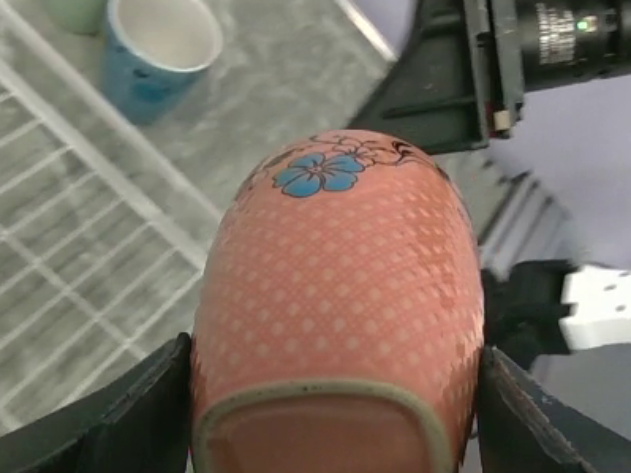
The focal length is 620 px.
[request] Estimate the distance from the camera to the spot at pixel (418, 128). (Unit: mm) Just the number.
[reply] 310
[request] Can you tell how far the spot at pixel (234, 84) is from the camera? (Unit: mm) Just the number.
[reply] 632
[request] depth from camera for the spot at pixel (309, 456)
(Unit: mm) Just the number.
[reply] 111
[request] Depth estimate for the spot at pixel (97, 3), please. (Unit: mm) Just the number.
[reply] 526
